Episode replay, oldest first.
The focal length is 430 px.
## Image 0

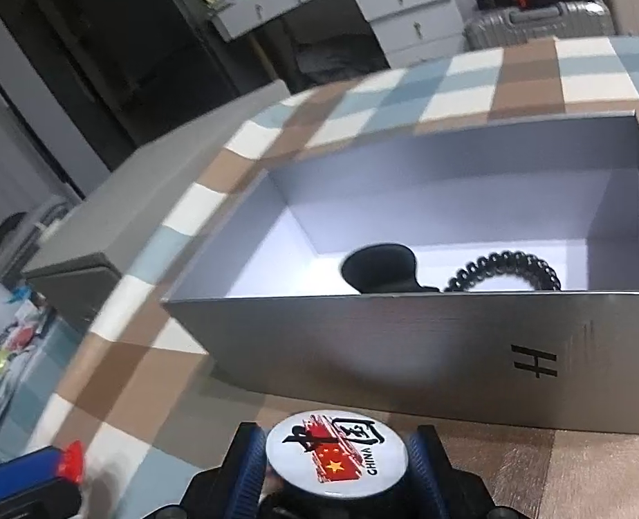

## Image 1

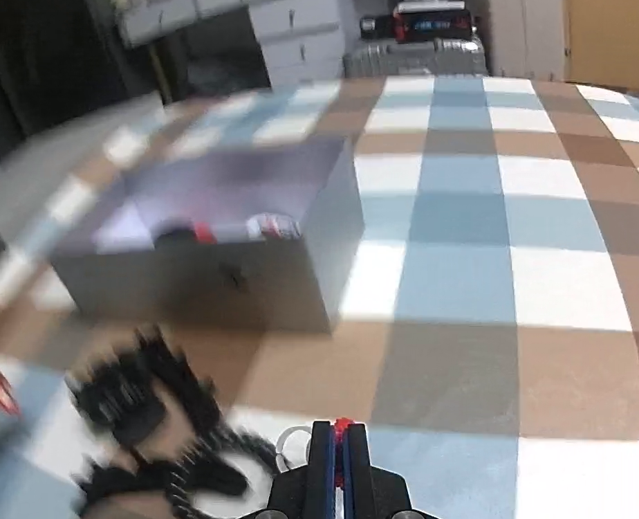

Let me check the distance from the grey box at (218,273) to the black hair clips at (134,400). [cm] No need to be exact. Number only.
7
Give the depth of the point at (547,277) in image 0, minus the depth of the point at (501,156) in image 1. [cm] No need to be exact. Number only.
-18
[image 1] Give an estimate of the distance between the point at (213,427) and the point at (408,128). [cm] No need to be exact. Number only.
33
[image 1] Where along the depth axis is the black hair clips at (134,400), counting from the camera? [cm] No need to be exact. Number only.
18
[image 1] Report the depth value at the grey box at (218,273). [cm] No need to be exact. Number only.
20
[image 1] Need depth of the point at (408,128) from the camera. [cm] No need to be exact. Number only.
40
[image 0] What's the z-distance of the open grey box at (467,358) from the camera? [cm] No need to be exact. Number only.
11
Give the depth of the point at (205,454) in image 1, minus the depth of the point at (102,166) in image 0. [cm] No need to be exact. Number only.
-248
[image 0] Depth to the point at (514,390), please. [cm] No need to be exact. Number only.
11
